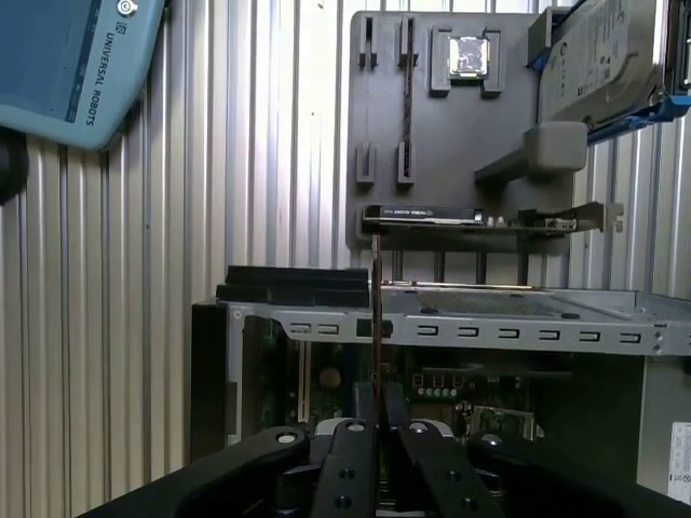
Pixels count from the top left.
depth reading for the spot at (516, 210) (inches):
15.3
the blue pendant at (76, 55) depth (inches):
14.3
the spot at (231, 475) depth (inches):
3.6
the spot at (129, 250) depth value (inches):
15.8
